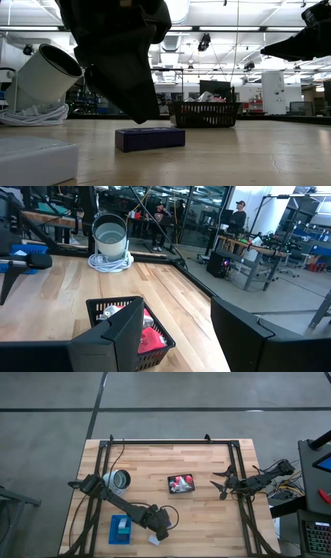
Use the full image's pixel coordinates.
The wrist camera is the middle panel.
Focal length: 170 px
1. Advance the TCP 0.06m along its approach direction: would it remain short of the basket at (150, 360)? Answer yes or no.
yes
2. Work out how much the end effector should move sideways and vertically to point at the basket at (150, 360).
0.033m to the left and 0.152m down, roughly.
